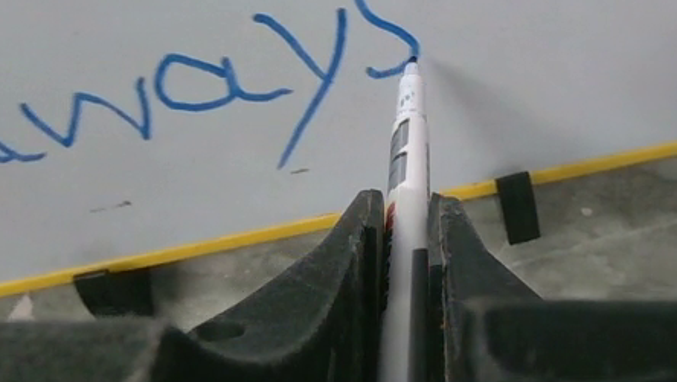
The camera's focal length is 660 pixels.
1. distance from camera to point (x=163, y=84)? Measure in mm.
I'd estimate 222mm.
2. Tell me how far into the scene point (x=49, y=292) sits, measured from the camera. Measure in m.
Maybe 0.301m.
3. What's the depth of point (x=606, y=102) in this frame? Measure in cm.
I'd say 22.2cm.
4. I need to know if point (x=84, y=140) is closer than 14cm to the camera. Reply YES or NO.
NO
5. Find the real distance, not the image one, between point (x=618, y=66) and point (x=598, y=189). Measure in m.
About 0.069m, straight-line.
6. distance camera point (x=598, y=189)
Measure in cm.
26.6cm from the camera.
